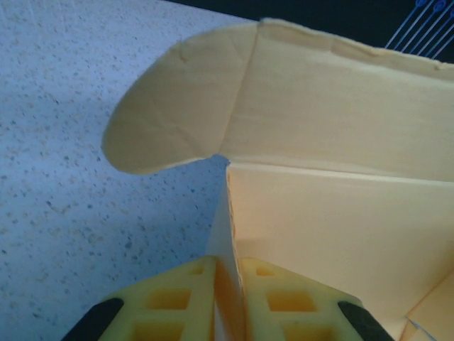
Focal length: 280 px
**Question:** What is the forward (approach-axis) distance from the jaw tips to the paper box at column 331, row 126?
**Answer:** around 19 millimetres

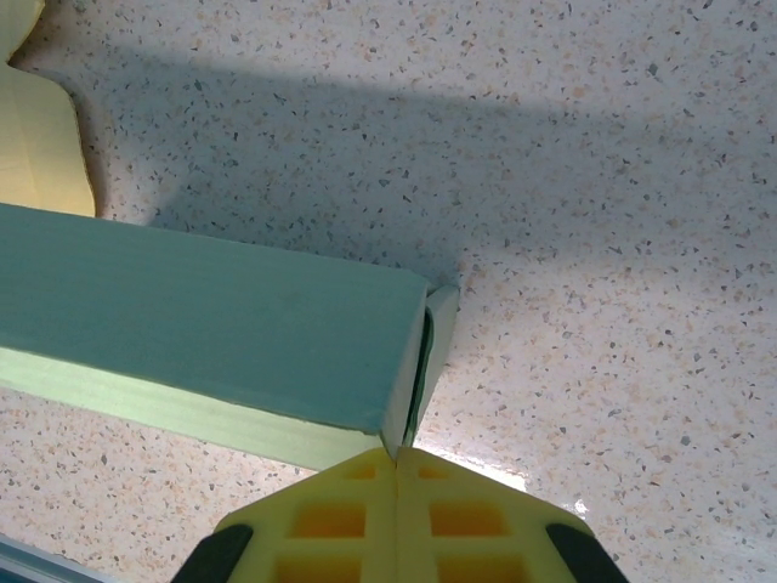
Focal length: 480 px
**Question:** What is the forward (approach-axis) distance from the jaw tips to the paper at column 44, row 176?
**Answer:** around 163 millimetres

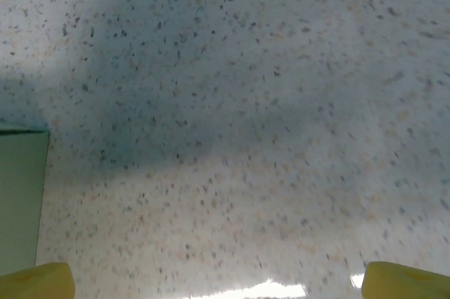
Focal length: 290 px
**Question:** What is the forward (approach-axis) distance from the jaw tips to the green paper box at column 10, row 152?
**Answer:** around 57 millimetres

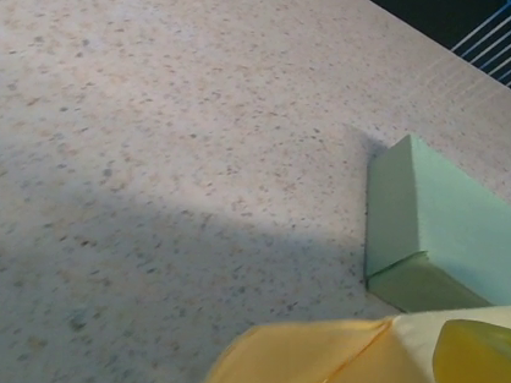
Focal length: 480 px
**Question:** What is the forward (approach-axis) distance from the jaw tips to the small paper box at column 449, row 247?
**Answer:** around 154 millimetres

